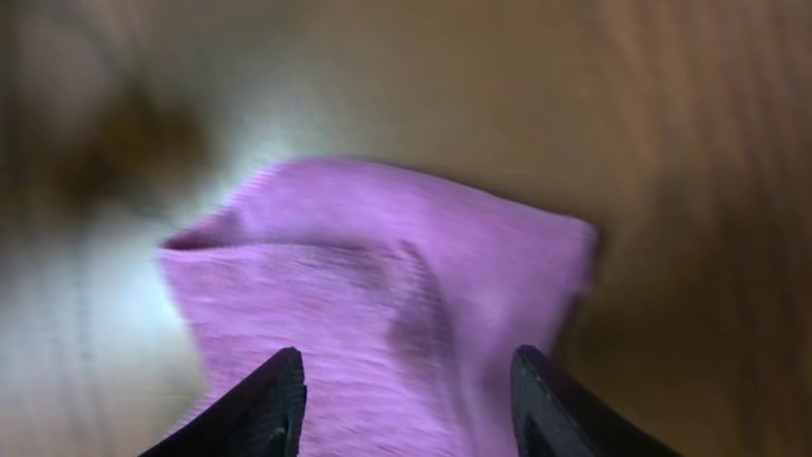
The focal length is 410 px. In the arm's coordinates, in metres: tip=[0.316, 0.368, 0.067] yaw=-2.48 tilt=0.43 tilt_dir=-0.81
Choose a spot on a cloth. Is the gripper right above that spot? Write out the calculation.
Cloth: at (362, 262)
Where the gripper would land: (411, 310)
Offset right in the image ≈ -0.020 m
Offset up in the image ≈ 0.020 m
Image right, in the arm's axes = (cos(yaw), sin(yaw)) = (cos(-2.48), sin(-2.48)) = (-0.789, -0.614)
Image up, in the arm's axes = (-sin(yaw), cos(yaw)) = (0.614, -0.789)
Move = offset right × image right + offset up × image up = -0.020 × (-0.789, -0.614) + 0.020 × (0.614, -0.789) = (0.028, -0.004) m
Target = tip + move = (0.316, 0.368) + (0.028, -0.004) = (0.344, 0.364) m
Distance to move = √(0.028² + (-0.004)²) = 0.028 m
Lined up (within 0.02 m)? 0.028 ≥ 0.02, so no
